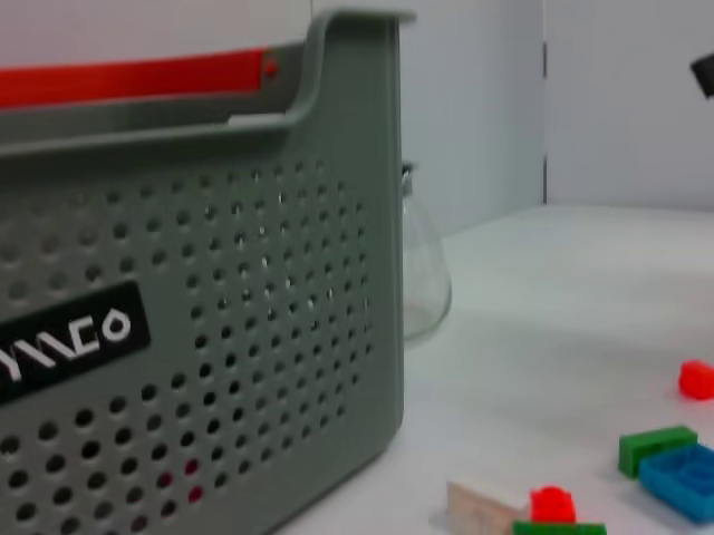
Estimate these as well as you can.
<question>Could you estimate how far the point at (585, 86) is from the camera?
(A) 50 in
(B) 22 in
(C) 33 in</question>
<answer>C</answer>
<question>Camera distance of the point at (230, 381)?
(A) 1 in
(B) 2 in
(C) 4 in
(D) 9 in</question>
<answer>D</answer>
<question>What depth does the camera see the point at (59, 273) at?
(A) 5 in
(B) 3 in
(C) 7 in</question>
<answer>C</answer>
